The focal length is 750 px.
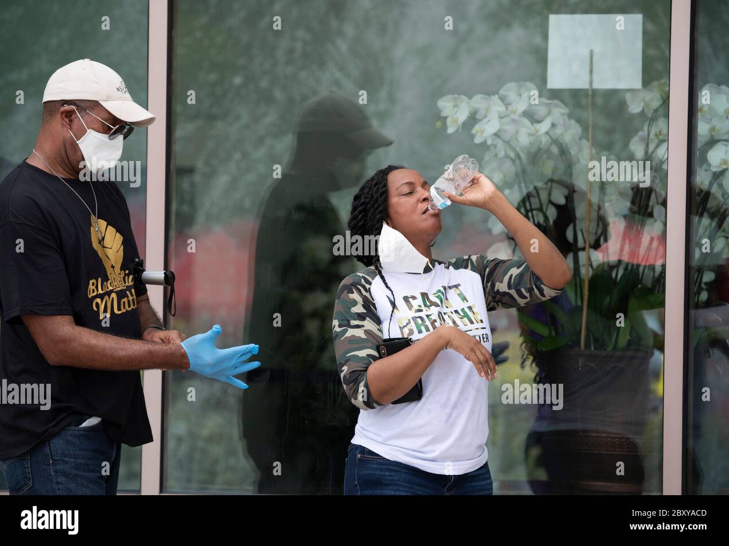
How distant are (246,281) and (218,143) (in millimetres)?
727

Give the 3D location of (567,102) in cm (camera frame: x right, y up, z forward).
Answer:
(102, 86, 380)

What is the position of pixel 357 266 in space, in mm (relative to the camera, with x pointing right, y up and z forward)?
(-35, 34, 3850)

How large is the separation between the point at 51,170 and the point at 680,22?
3077 millimetres

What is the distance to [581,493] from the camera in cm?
378

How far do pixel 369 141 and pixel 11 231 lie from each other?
2.17 meters

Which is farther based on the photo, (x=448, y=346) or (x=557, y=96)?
(x=557, y=96)

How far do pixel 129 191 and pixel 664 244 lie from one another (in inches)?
107

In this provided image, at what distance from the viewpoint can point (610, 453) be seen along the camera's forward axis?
3.79 metres

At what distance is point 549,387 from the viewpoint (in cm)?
380

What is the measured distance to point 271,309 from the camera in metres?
3.85

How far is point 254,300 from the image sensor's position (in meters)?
3.85

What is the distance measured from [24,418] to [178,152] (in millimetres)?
2099

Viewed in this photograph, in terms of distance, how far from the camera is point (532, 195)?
3.82 meters

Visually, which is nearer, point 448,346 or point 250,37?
point 448,346

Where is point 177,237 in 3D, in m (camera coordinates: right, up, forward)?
(-0.96, 0.18, 3.86)

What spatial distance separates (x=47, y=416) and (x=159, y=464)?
6.33 feet

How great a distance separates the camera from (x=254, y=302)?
12.6ft

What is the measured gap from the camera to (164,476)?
3.87 meters

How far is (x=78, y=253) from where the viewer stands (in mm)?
2062
